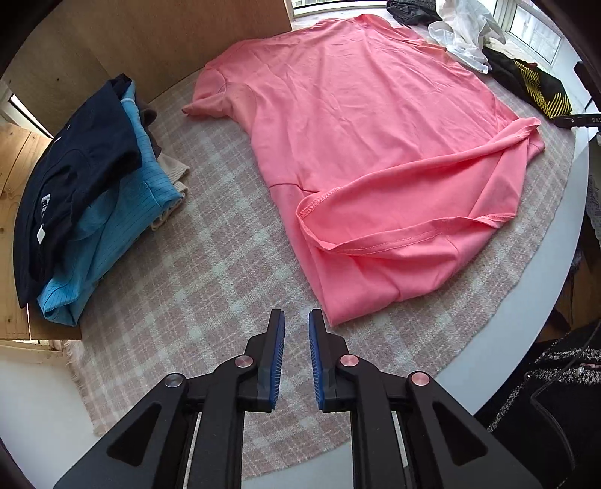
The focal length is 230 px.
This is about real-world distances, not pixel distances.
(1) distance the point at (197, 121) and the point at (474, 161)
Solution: ~386 mm
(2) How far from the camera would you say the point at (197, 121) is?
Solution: I'd say 286 mm.
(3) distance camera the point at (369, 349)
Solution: That's 182 mm.
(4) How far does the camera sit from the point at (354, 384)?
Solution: I'd say 68 mm.
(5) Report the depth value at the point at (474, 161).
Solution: Somewhere near 199 mm.
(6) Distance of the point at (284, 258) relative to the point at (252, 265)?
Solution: 32 mm
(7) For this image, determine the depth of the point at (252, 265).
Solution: The point at (252, 265) sits about 216 mm away.
